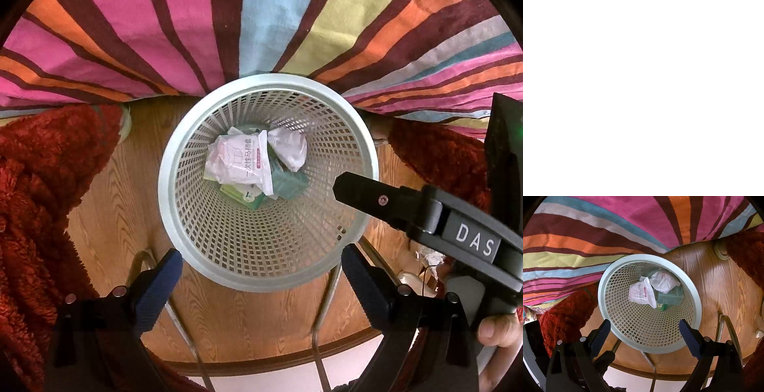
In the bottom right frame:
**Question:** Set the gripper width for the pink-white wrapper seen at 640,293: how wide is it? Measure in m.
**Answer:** ~0.079 metres

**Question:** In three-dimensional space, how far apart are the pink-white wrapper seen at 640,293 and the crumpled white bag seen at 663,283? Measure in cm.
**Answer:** ~7.6 centimetres

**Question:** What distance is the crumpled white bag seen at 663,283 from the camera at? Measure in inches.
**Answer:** ~10.1 inches

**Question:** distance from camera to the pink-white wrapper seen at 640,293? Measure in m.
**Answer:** ~0.279 metres

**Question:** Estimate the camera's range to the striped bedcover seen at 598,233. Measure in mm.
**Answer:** ~61 millimetres

